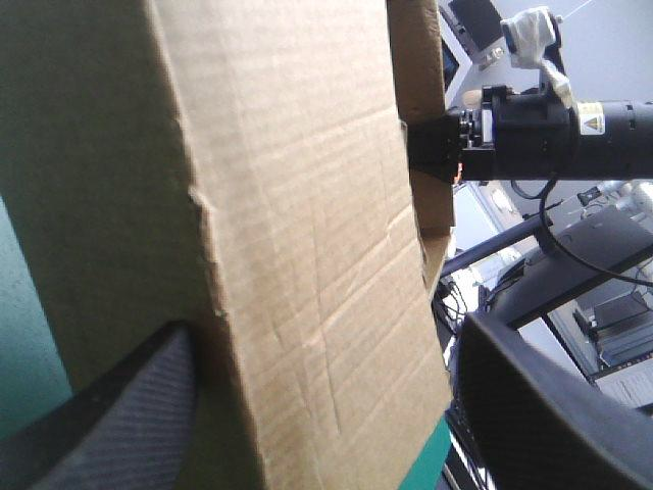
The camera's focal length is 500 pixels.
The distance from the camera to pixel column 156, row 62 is 102 millimeters.
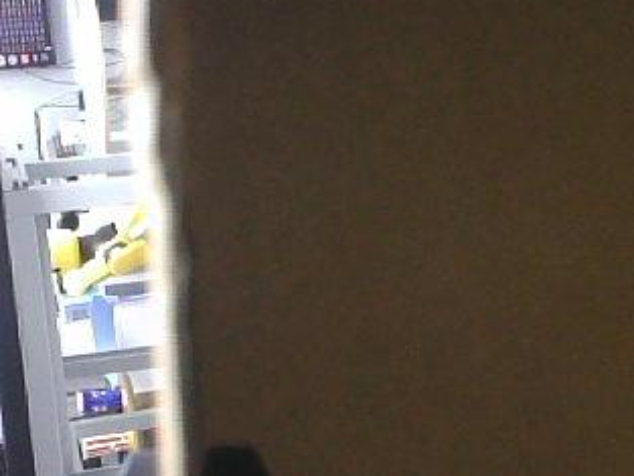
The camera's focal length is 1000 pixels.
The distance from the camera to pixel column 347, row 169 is 146 millimeters.
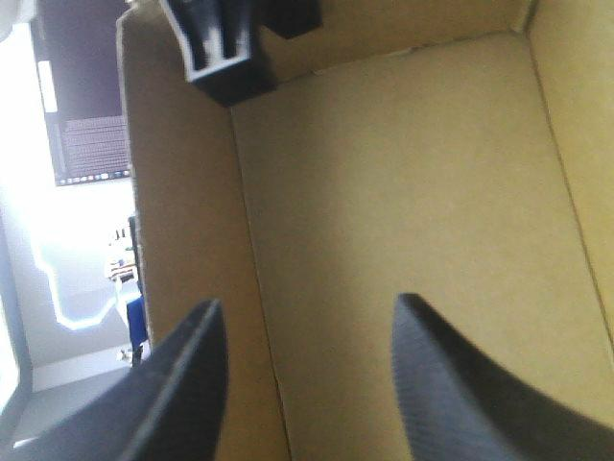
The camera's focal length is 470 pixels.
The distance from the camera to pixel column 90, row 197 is 4132 millimeters.
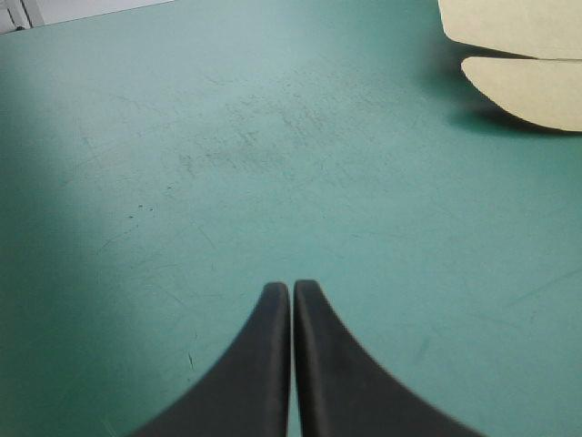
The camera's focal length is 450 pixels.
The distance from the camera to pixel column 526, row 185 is 394 millimeters.
